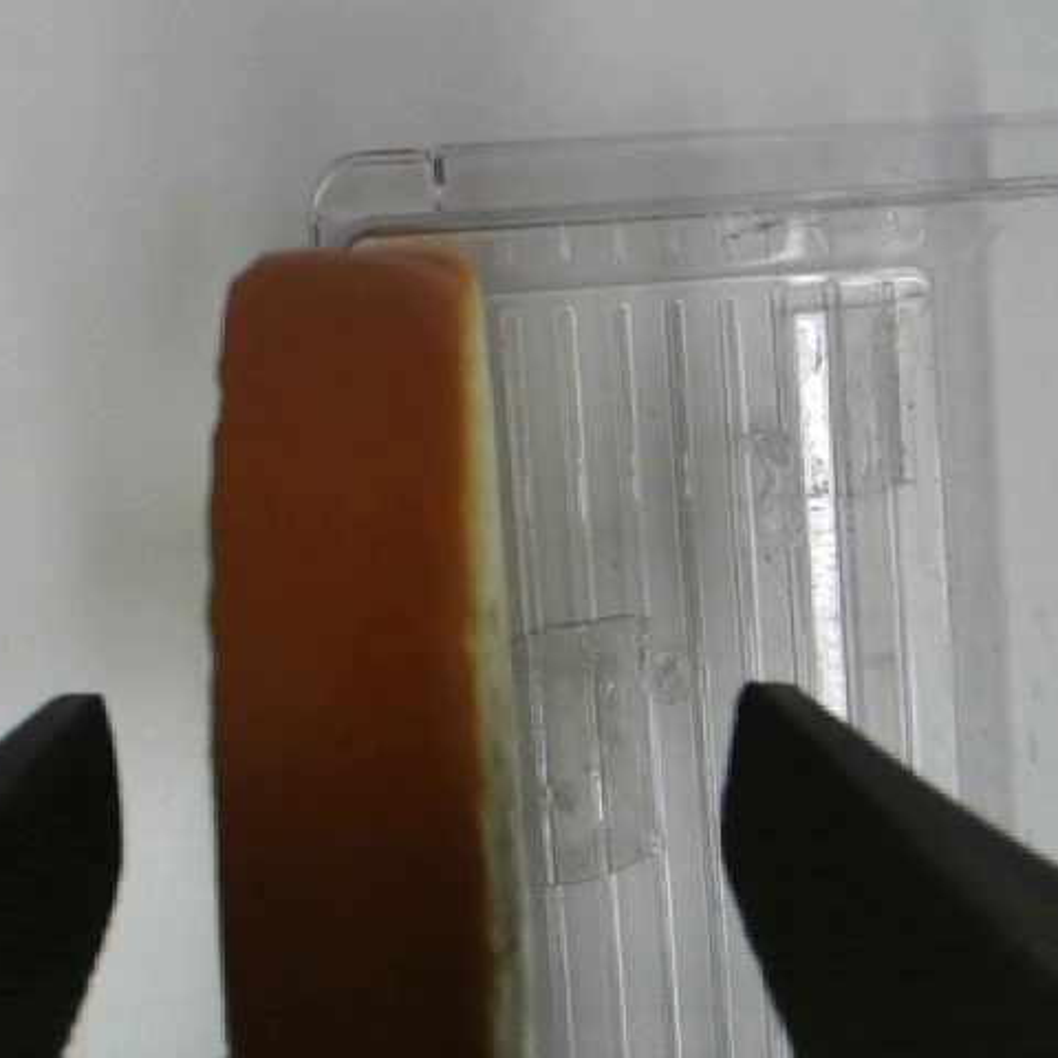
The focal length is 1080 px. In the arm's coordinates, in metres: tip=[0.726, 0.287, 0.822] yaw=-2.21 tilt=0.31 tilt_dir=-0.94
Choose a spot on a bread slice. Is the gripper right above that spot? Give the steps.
Bread slice: at (347, 664)
Where the gripper would land: (417, 766)
Gap right in the image ≈ -0.010 m
Gap up in the image ≈ 0.021 m
Image right, in the arm's axes = (cos(yaw), sin(yaw)) = (cos(-2.21), sin(-2.21)) = (-0.597, -0.803)
Image up, in the arm's axes = (-sin(yaw), cos(yaw)) = (0.803, -0.597)
Move = gap right · image right + gap up · image up = -0.010 · (-0.597, -0.803) + 0.021 · (0.803, -0.597) = (0.023, -0.005) m
Target = tip + move = (0.726, 0.287) + (0.023, -0.005) = (0.749, 0.282) m
Distance to move = √(0.023² + (-0.005)²) = 0.024 m
Lined up (within 0.02 m)? 0.024 ≥ 0.02, so no
